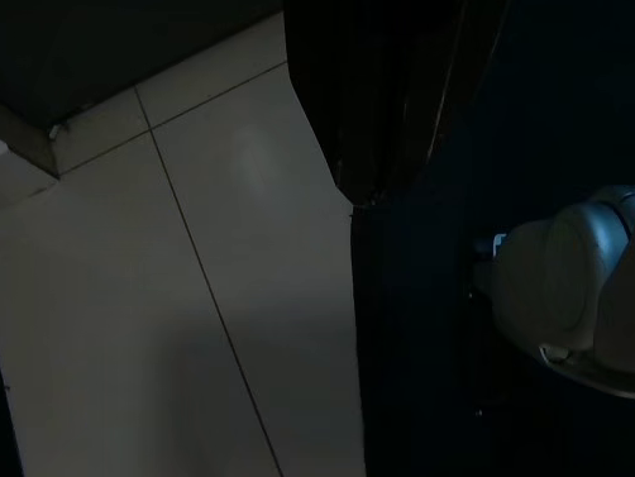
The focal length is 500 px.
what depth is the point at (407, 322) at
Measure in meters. 0.638 m
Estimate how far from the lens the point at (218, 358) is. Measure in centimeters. 68.5 cm
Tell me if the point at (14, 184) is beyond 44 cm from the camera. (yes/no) yes
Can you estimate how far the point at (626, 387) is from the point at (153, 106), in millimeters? 767 mm
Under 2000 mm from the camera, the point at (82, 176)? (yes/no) yes
